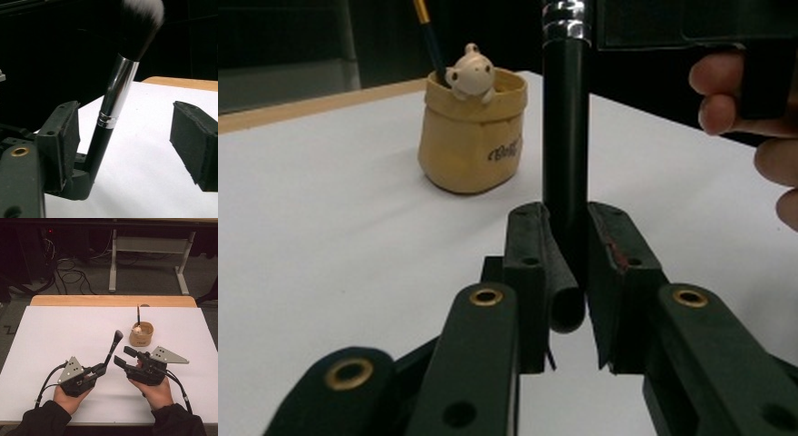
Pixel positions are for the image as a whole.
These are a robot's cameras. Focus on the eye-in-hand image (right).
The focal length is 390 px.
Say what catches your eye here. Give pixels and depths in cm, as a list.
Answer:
- handle (564, 137): 8.9 cm

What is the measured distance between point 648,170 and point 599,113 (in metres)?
0.146

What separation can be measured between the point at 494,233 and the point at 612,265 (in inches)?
8.00

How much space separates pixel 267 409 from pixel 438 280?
0.098 metres

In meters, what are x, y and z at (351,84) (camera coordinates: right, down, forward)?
(-0.667, -0.568, 1.706)

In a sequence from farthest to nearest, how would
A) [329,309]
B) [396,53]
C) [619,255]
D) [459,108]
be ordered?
[396,53] → [459,108] → [329,309] → [619,255]

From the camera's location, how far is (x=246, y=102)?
1517mm

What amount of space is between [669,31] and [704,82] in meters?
0.033

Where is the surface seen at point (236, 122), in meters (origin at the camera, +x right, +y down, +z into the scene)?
(-0.288, -0.101, 0.430)

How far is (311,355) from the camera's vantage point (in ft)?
0.613

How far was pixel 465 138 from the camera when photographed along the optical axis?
0.923 ft

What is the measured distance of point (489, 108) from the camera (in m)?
0.272

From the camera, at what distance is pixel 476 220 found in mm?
284

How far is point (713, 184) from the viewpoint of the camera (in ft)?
1.176

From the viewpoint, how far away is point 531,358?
0.243ft

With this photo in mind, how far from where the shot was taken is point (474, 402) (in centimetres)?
4.5

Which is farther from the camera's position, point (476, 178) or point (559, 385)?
point (476, 178)

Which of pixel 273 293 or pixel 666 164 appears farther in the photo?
pixel 666 164
